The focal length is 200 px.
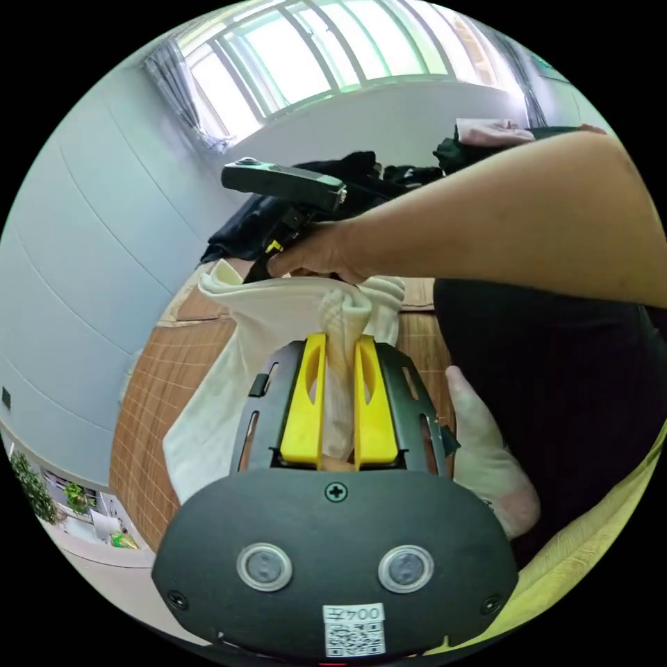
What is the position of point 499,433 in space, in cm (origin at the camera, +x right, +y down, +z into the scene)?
(21.6, 12.6, 19.0)

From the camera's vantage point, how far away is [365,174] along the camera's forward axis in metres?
0.582

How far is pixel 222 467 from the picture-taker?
0.955 ft

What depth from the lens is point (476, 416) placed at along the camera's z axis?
21.3 centimetres

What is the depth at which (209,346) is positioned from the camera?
1.754ft

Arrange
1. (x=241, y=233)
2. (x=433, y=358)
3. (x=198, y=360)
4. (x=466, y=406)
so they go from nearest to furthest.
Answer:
(x=466, y=406), (x=433, y=358), (x=198, y=360), (x=241, y=233)

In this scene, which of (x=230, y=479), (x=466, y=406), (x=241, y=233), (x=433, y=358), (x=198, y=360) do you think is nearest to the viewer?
(x=230, y=479)

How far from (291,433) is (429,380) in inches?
11.36

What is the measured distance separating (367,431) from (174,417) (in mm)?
655

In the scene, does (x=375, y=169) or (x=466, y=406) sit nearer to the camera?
(x=466, y=406)

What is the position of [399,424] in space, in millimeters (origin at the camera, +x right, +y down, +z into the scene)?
(24, 34, 71)

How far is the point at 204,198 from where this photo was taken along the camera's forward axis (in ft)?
4.737

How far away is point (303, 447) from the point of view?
63 mm

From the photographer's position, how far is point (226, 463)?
29.3 centimetres

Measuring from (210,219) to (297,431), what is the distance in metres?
2.383

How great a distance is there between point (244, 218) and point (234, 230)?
0.094m

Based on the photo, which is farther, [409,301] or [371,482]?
[409,301]

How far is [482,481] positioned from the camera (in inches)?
6.80

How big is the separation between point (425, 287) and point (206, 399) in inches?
21.58

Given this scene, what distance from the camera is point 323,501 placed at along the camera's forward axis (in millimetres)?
43

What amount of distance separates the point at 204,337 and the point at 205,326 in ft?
0.187

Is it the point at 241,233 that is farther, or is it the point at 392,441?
the point at 241,233

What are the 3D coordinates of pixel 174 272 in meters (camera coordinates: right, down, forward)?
(-1.444, -0.584, 1.312)
